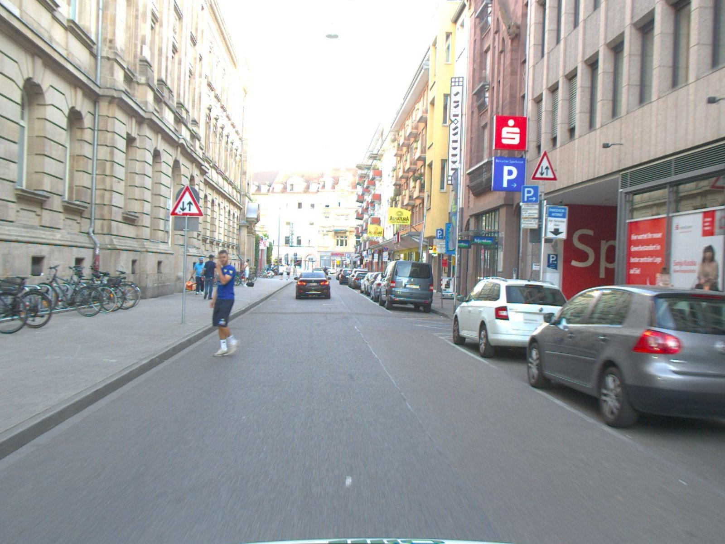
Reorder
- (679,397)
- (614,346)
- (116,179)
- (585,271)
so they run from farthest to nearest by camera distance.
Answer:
(585,271) → (116,179) → (614,346) → (679,397)

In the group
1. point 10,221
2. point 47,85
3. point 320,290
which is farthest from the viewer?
point 320,290

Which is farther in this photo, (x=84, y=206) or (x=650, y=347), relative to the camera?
(x=84, y=206)

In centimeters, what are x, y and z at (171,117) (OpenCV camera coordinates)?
(-843, -650, 3211)

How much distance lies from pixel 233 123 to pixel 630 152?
154 ft

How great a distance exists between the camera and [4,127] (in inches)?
669

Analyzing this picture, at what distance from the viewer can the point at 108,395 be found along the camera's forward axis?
8.57 meters

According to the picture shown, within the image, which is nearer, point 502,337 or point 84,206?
point 502,337

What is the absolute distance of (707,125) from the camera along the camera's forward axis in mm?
15018

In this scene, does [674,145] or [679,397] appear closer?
[679,397]

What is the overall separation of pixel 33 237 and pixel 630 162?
15288mm

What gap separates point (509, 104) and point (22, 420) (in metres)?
26.1

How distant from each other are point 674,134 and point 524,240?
11758mm

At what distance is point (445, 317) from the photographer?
2659 cm

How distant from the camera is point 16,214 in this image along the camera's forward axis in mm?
17882

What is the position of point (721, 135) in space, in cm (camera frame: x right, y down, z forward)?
(705, -256, 1453)

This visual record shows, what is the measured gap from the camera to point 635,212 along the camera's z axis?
18850mm

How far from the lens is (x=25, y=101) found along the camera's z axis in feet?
63.6

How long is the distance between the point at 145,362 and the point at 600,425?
6381 millimetres

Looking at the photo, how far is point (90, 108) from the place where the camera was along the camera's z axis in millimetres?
23328

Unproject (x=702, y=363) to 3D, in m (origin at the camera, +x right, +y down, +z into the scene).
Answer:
(3.37, 0.87, 7.34)

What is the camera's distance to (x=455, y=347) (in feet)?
49.2

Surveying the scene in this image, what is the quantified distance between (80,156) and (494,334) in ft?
50.6
